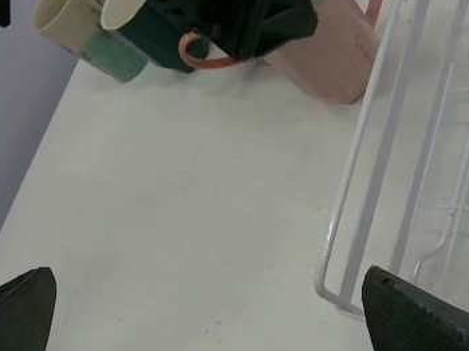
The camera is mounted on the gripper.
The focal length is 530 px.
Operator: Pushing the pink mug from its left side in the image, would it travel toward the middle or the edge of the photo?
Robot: the edge
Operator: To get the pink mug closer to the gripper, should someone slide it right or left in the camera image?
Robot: left
